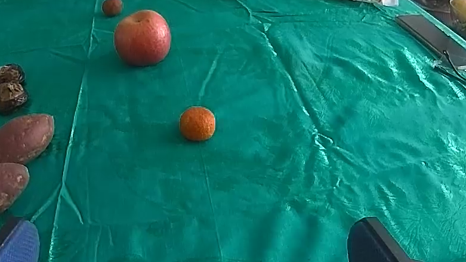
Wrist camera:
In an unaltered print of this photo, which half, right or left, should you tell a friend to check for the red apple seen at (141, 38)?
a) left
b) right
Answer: a
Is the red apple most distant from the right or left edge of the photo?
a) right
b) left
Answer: a
